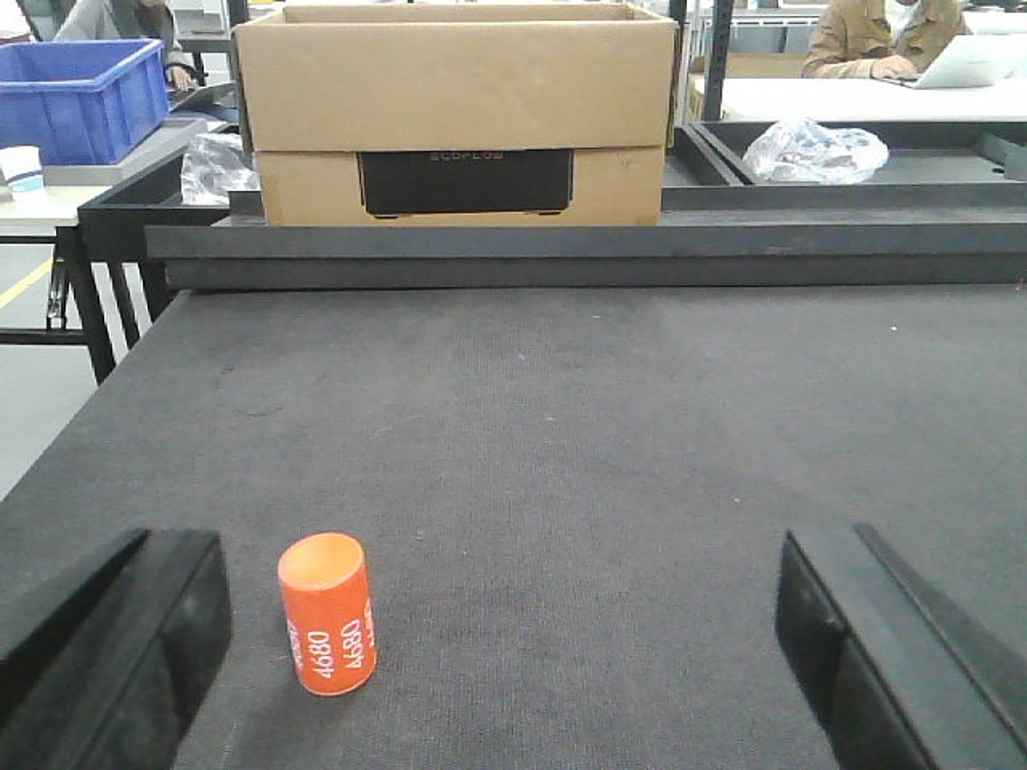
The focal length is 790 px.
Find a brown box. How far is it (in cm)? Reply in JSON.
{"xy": [397, 113], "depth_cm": 86.3}
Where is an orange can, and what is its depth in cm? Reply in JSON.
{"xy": [323, 570], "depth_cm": 42.3}
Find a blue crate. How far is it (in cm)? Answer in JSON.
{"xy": [84, 100], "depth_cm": 139.8}
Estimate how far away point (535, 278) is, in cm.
93.8
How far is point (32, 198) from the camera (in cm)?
137.4
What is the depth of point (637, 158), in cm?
91.4
